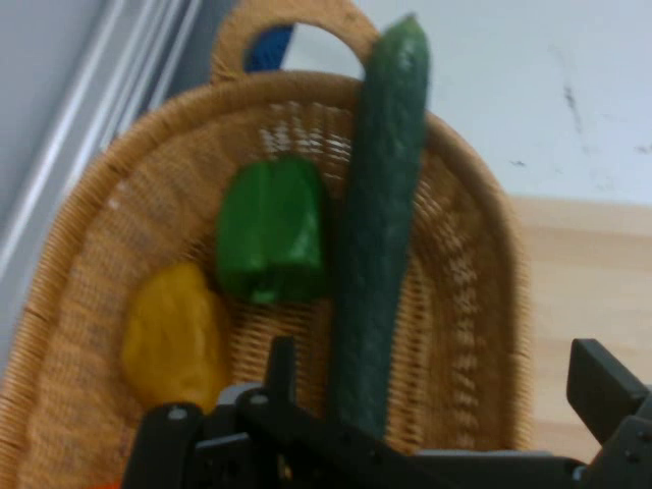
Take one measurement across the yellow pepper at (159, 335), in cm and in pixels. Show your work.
Physical size ≈ 5.5 cm
Endpoints: (123, 335), (225, 335)
Apparent size = 225 − 123 = 102 px
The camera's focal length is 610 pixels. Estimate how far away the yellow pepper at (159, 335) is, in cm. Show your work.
Distance from the camera = focal length × physical size / apparent size = 610 × 5.5 / 102 = 32.9 cm
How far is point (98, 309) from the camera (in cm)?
37.3
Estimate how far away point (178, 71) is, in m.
0.594
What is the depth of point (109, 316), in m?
0.378
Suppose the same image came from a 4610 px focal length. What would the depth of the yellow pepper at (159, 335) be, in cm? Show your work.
Distance from the camera = focal length × physical size / apparent size = 4610 × 5.5 / 102 = 248.6 cm
